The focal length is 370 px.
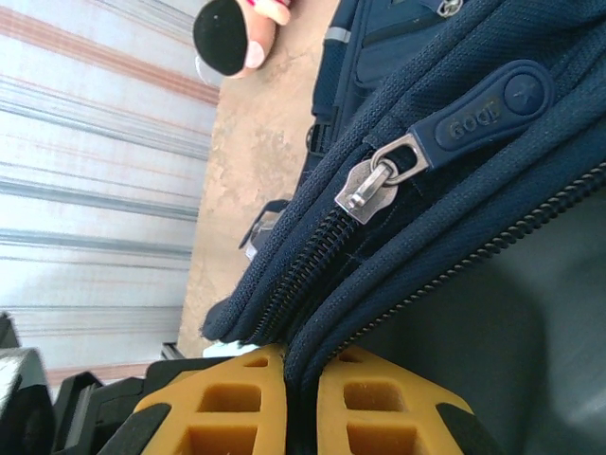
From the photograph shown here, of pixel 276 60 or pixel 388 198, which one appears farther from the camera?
pixel 276 60

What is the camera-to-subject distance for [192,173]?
0.695 metres

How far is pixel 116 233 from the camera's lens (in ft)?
2.072

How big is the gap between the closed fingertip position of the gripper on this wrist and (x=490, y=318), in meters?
0.128

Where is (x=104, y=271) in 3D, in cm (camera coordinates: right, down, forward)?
(-34.1, 7.7, 62.8)

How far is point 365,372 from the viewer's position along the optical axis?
0.243 feet

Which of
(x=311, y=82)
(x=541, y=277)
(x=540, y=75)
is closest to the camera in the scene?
(x=540, y=75)

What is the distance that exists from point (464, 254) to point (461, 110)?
2.5 centimetres

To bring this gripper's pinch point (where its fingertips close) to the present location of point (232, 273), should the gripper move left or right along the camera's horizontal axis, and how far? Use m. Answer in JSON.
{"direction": "left", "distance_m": 0.102}

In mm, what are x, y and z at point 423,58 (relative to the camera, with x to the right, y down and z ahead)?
(22, -31, 68)

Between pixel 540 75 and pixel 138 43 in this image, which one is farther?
pixel 138 43

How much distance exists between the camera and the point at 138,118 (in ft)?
2.058

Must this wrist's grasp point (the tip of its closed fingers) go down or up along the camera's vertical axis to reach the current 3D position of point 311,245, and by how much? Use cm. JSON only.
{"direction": "up", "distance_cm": 3.2}

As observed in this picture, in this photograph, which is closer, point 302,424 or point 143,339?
point 302,424

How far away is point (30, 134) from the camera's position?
54.4cm

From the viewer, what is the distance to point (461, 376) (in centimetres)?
18.9

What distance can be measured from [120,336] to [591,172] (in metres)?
0.738

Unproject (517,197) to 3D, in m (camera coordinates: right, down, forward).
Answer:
(0.035, -0.005, 0.061)

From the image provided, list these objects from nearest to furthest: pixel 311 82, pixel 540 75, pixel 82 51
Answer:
pixel 540 75 < pixel 311 82 < pixel 82 51

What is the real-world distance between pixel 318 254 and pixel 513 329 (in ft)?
0.478

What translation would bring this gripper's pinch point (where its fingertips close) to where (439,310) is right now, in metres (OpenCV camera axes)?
(0.072, 0.010, 0.106)

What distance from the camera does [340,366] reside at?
0.076 m

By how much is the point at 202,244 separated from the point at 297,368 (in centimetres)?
57.1

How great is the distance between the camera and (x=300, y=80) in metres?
0.442

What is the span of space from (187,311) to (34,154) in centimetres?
33.5

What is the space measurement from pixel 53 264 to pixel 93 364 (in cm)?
19.0

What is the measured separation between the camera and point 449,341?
0.195 meters
